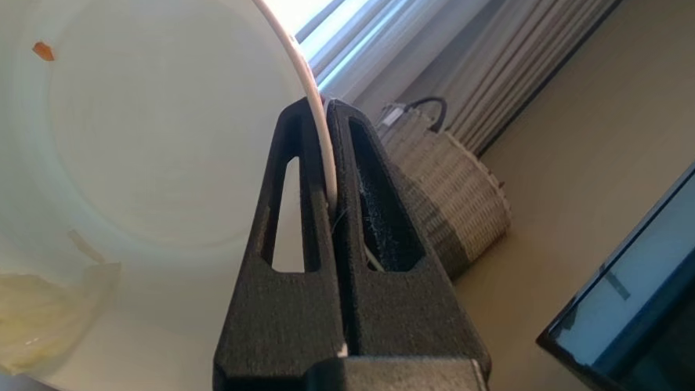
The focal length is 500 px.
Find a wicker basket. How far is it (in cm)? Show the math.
Location: (453, 190)
Edges: (393, 104), (487, 248)
Size in the image = √((487 - 393)² + (248 - 104)²) = 172 px
Real size ≈ 43.5 cm
Distance from the camera = focal length × real size / size in the image = 500 × 43.5 / 172 = 126.5 cm
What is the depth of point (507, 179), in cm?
148.2
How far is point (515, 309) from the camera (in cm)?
113.5
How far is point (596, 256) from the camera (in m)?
1.09
